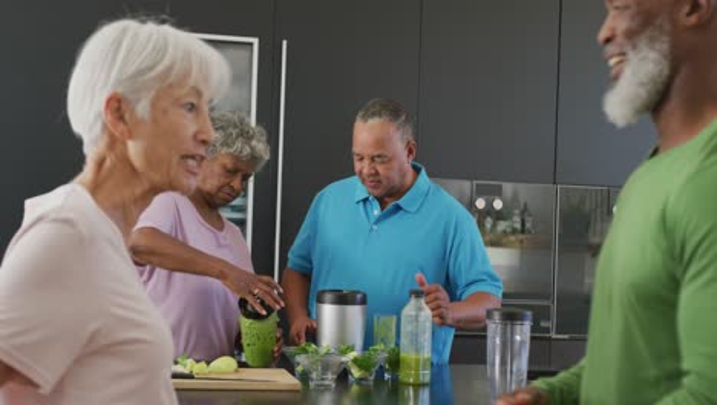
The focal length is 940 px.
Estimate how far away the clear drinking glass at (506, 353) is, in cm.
218.8
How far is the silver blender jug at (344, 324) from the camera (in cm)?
237.3
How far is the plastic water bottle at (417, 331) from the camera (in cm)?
227.9
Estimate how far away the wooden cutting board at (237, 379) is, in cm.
214.3
